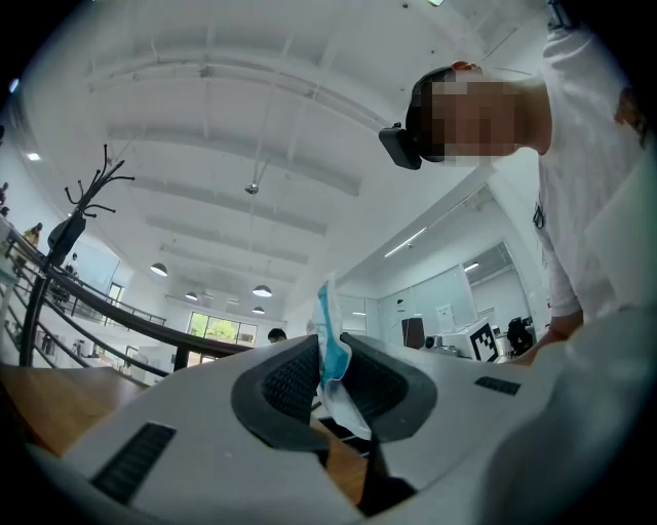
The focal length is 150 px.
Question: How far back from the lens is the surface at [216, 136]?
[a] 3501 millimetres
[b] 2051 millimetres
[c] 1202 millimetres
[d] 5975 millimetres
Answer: b

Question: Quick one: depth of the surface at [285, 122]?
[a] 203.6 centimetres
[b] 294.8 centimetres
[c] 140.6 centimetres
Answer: a

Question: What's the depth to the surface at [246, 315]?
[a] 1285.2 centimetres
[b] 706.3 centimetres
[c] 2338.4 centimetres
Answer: b

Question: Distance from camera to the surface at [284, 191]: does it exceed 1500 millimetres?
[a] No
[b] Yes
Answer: b

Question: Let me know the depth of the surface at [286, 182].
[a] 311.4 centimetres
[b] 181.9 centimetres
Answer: a

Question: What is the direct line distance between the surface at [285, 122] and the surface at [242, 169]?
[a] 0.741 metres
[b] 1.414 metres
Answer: b

